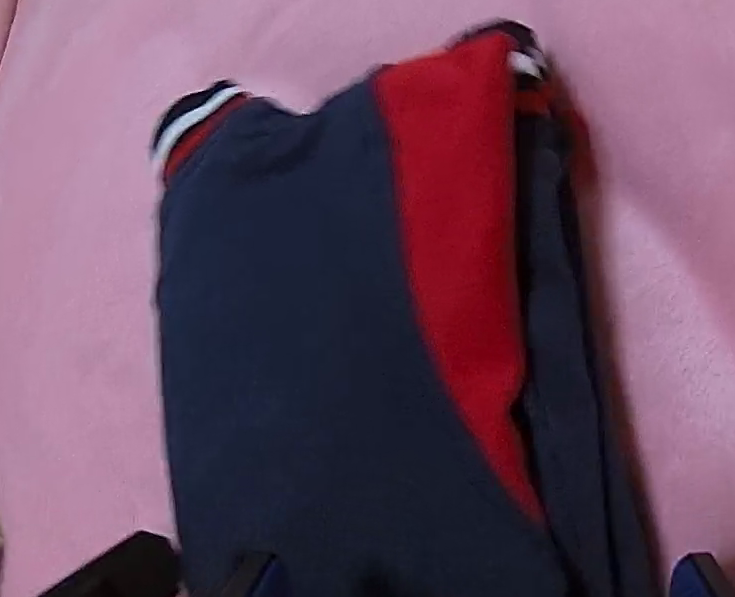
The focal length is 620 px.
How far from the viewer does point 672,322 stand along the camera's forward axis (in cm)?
14.1

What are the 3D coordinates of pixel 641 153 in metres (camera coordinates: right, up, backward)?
(0.072, 0.042, -0.153)

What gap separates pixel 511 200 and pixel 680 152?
4.8cm

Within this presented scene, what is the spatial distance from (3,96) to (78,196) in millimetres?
724

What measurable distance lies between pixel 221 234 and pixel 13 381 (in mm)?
455

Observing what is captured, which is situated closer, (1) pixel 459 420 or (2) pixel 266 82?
(1) pixel 459 420

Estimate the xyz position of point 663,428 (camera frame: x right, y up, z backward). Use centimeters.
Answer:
(7.3, -3.1, -13.7)

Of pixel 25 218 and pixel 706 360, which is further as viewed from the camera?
pixel 25 218

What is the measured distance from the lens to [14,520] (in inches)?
20.58

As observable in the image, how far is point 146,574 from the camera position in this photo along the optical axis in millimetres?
142

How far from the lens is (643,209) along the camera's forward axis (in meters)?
0.15

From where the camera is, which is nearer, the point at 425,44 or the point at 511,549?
the point at 511,549

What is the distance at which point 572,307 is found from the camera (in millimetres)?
142

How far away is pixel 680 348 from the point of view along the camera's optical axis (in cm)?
13.8

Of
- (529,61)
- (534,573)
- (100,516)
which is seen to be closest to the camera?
(534,573)

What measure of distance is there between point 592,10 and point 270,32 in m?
0.18

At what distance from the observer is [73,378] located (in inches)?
15.91

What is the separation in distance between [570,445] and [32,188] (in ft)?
2.05

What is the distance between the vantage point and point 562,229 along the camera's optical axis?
149mm

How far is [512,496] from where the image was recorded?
5.32 inches

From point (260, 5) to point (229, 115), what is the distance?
0.13 m

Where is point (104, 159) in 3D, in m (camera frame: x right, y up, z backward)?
(-0.198, 0.108, -0.424)

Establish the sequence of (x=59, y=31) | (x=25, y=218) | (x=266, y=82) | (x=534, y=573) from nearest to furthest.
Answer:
(x=534, y=573), (x=266, y=82), (x=25, y=218), (x=59, y=31)
